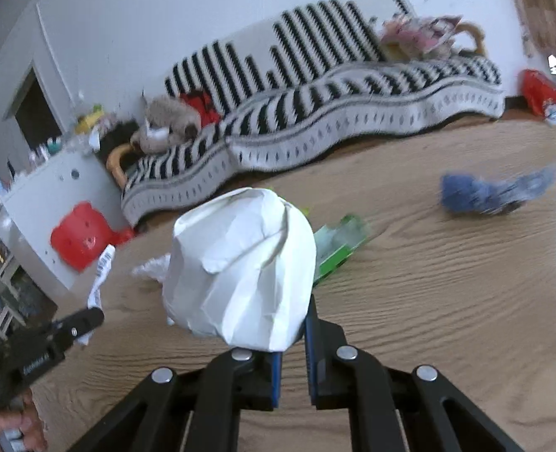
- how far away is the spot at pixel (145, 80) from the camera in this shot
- 129 centimetres.
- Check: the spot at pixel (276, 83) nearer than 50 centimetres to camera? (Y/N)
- N.
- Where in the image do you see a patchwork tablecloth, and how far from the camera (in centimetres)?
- I'd need a view that shows the patchwork tablecloth, and this one doesn't.
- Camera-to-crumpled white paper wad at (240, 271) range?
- 8 centimetres.
